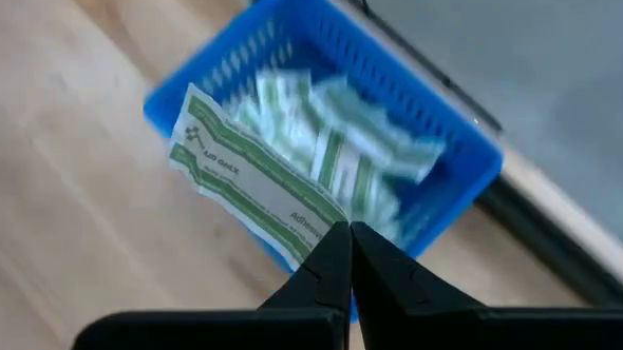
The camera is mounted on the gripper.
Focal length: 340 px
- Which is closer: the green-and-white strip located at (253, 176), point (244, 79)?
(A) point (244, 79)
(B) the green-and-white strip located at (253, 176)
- (B)
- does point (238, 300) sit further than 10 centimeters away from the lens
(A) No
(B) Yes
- (B)
